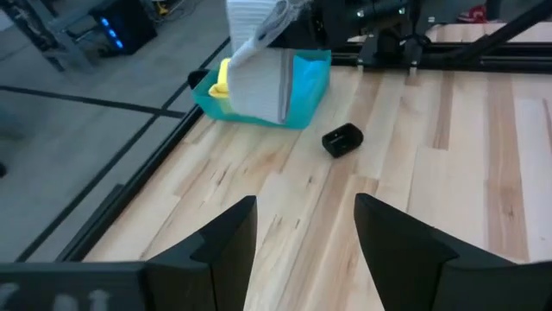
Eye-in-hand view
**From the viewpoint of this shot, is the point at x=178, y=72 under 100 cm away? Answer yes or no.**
No.

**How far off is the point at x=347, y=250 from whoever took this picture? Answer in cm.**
About 36.7 cm.

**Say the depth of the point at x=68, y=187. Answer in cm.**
190.5 cm from the camera.

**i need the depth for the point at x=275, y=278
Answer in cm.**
The depth is 36.2 cm.

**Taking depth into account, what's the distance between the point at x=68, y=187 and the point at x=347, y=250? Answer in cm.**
It comes to 217.7 cm.

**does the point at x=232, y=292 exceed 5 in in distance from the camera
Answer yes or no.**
No.

